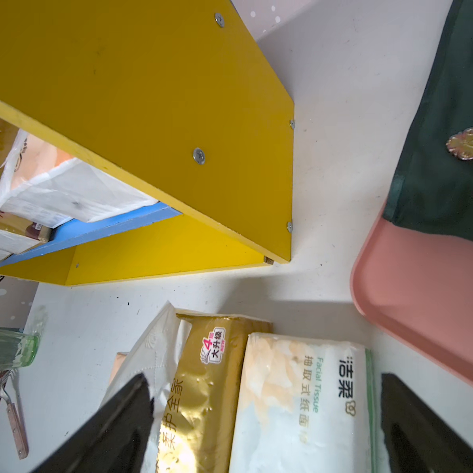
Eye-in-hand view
[request] Is the white tissue pack @ <304, 408> less than 0.05m from where the fingers end? (yes/no)
[reply] No
[request] For alignment with the pink tray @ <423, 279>, what lateral step should the arm take?
[reply] Right by 0.122m
[request] Along the direction of approach, how far does the pink tray lie ahead of the tips?
[reply] Approx. 0.106m
